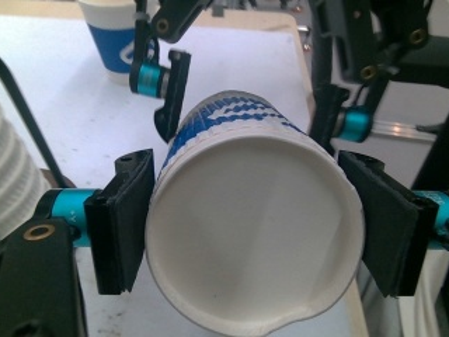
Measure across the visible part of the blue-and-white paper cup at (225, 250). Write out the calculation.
Actual span ≈ 5.6 cm
Edge pixels: (176, 308), (316, 144)
Span in pixels = sqrt((316 - 176)^2 + (308 - 144)^2) = 216 px
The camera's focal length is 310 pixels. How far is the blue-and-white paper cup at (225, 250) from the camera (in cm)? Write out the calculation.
Depth = focal length * actual span / span in pixels = 310 * 5.6 / 216 = 8.0 cm
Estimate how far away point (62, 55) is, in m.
0.393
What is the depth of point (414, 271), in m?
0.071
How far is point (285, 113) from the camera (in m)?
0.324
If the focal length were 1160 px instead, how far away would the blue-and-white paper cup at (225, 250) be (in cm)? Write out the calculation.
Depth = focal length * actual span / span in pixels = 1160 * 5.6 / 216 = 30.1 cm
